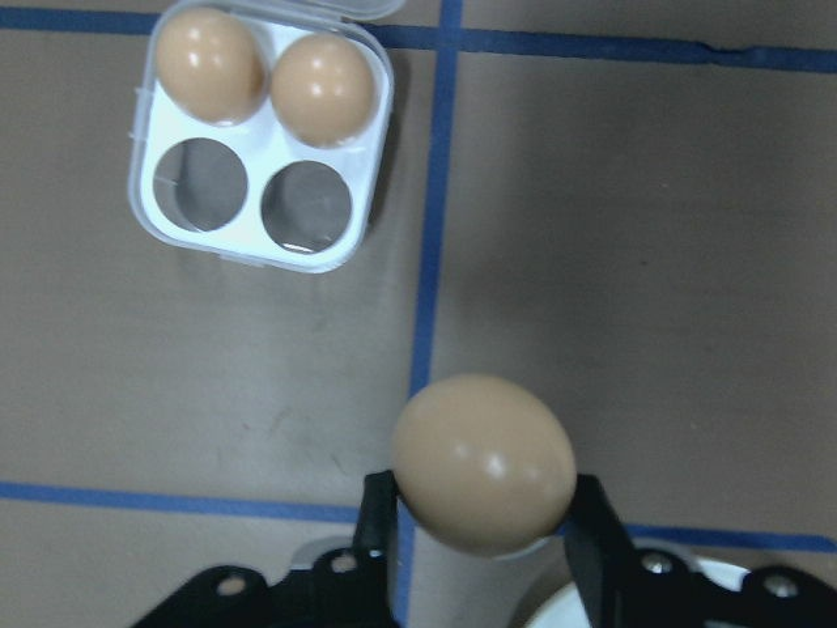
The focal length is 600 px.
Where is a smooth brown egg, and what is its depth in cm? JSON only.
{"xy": [484, 461], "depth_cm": 13.8}
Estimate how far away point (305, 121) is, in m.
0.234
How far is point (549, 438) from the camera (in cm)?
14.4
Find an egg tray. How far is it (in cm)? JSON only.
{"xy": [242, 192], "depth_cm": 27.7}
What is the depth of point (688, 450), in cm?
30.6
